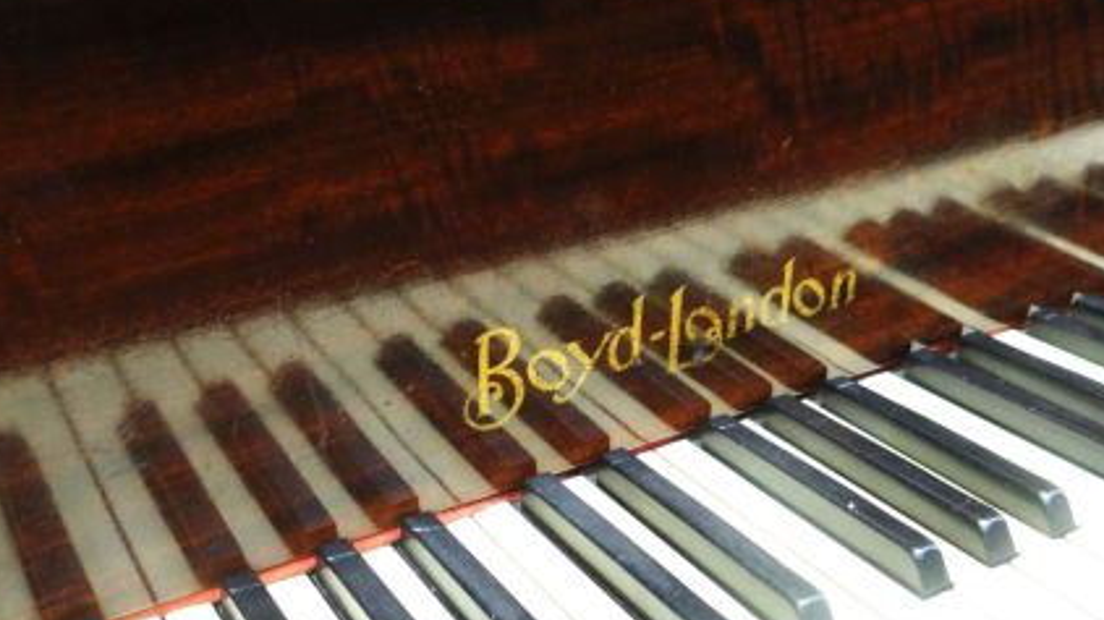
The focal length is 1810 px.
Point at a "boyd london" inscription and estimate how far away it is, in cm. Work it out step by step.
Position in the image: (634, 341)
Edges: (466, 398), (854, 283)
Size in pixels = √((854 − 466)² + (398 − 283)²) = 405 px
True size ≈ 10.5 cm
Distance from the camera = focal length × true size ÷ size in pixels = 1810 × 10.5 ÷ 405 = 46.9 cm
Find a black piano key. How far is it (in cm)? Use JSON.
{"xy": [1039, 422], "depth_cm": 48.8}
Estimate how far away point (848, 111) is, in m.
0.491
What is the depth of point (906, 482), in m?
0.462
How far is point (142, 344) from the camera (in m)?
0.406
